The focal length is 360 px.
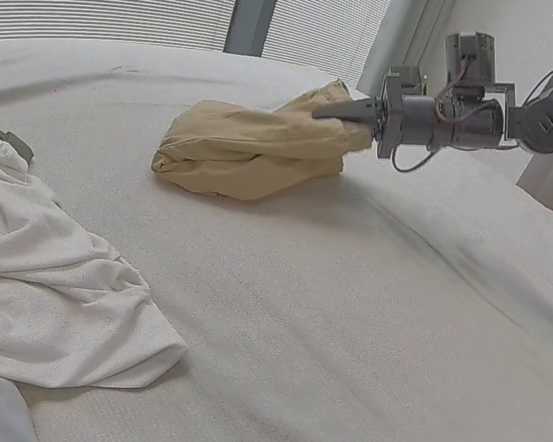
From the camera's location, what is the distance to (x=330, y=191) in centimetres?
46.9

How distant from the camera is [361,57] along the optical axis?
184.2 centimetres

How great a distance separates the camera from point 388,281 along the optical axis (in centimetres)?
34.5

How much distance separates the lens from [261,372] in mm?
214

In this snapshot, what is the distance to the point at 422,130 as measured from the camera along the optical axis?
394 mm

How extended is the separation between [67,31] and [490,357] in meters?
1.347

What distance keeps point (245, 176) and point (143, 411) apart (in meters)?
0.247

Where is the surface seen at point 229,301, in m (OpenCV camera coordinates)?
(-0.034, 0.058, 0.258)

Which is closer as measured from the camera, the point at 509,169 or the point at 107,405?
the point at 107,405

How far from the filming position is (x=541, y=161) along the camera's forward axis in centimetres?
179.6

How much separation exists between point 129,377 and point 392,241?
1.073 ft

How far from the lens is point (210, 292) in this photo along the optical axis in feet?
0.849

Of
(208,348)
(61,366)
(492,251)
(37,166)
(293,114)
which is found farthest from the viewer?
(492,251)

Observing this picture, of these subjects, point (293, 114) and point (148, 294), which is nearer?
point (148, 294)

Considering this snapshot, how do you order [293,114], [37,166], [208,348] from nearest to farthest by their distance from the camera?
[208,348] → [37,166] → [293,114]

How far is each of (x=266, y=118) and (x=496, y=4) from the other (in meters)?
2.012

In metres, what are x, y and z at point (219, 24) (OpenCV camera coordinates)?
(-0.213, -0.795, 1.387)

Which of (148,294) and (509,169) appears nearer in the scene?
(148,294)

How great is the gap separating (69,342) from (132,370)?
0.128 ft

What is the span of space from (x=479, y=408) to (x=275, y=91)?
0.803 m

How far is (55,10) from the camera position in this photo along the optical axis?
37.72 inches

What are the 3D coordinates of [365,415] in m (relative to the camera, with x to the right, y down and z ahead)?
(0.059, 0.122, 0.207)

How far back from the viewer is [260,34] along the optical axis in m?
1.398
